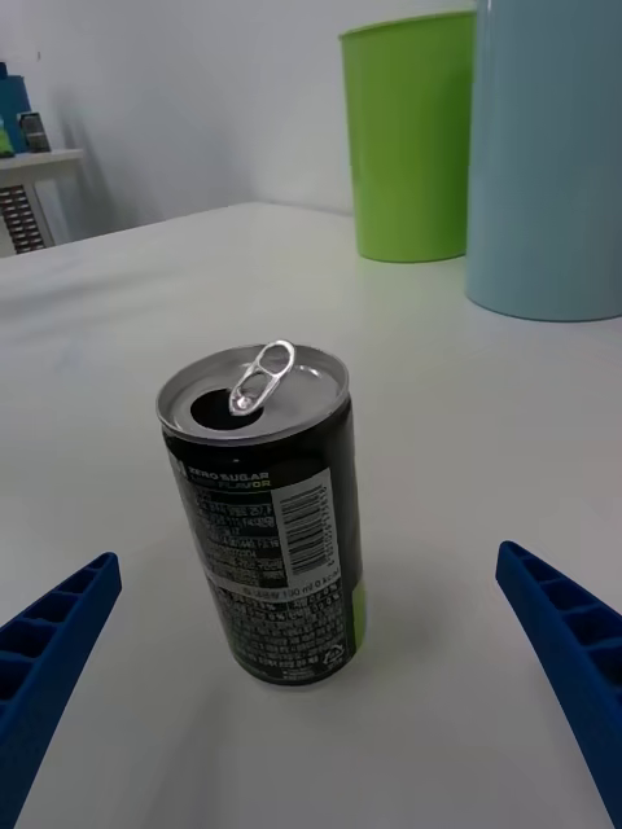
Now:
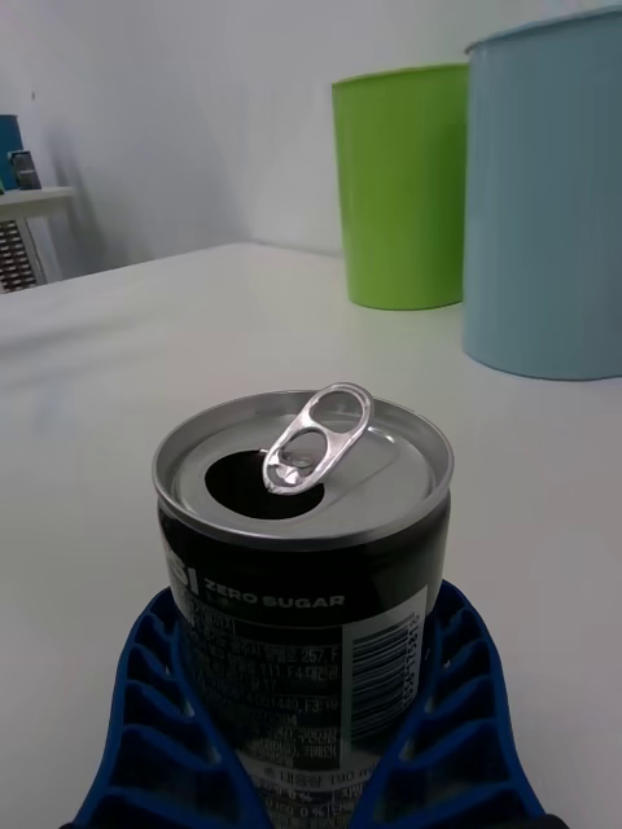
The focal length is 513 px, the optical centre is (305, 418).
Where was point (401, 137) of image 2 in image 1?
[408, 89]
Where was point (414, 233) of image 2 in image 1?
[421, 186]
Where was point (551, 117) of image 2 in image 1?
[551, 63]
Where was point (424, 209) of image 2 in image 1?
[431, 161]
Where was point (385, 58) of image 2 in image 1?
[394, 7]
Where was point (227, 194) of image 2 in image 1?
[236, 153]
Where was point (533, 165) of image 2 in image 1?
[533, 112]
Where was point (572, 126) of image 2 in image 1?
[571, 72]
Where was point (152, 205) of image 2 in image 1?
[161, 166]
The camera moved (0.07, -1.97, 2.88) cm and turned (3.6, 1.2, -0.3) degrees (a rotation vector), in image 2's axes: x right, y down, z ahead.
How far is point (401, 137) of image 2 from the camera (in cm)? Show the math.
Same point in image 1: (408, 89)
Lens distortion: small
Without the rotation = (408, 89) rotated by (-3.6, -1.2, 0.3) degrees = (395, 134)
Parallax in x = 395 − 401 = -6 px, too small to triangulate
Estimated depth ≈ 47.2 cm
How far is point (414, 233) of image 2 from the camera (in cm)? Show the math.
Same point in image 1: (421, 186)
Lens distortion: small
Without the rotation = (421, 186) rotated by (-3.6, -1.2, 0.3) degrees = (408, 225)
Parallax in y = 225 − 233 = -8 px, too small to triangulate
Estimated depth ≈ 51.2 cm
